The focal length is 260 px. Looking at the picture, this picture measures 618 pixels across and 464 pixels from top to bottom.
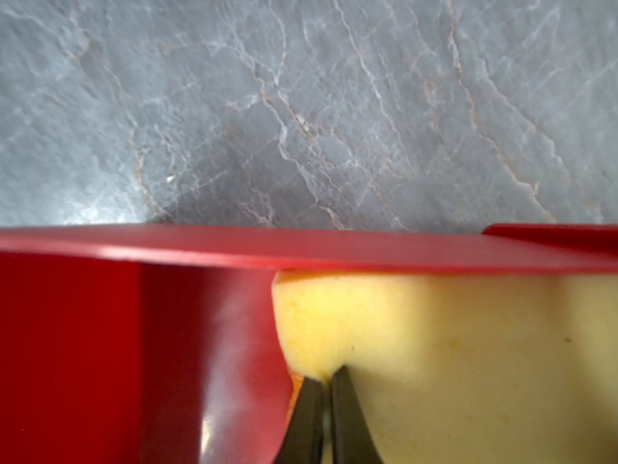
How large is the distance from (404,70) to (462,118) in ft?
0.105

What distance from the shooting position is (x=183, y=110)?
0.100 meters

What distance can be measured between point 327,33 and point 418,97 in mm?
44

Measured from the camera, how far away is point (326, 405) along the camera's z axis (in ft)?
0.264

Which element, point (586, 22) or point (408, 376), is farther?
point (586, 22)

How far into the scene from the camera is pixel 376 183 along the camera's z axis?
108 millimetres

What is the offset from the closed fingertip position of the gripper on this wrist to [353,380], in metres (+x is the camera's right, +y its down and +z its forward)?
(0.008, -0.005, -0.010)

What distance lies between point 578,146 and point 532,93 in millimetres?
34

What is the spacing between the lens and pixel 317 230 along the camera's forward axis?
0.102 m

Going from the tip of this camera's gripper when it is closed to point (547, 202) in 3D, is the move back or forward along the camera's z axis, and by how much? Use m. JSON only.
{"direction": "forward", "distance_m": 0.021}

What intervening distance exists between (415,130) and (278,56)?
0.204 ft

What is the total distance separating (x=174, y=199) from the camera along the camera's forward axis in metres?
0.101

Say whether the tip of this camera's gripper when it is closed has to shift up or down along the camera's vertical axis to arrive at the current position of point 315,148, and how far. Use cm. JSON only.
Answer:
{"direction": "up", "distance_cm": 8.2}

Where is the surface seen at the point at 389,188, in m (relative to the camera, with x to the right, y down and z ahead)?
(0.035, -0.017, 0.108)

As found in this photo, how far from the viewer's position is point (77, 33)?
3.75 inches

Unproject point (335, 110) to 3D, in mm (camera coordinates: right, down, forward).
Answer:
(11, -46, 104)

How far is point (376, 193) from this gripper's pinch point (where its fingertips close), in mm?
70

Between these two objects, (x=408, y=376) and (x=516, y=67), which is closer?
(x=408, y=376)

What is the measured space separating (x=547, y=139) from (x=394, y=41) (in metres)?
0.084

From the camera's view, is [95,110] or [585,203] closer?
[95,110]

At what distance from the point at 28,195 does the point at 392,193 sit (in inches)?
5.27

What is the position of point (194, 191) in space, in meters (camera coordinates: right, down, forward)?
(-0.043, -0.014, 0.102)

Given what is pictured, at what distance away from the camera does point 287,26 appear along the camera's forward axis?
0.101 meters

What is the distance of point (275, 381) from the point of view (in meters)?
0.108

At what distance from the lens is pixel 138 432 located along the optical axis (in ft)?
0.336
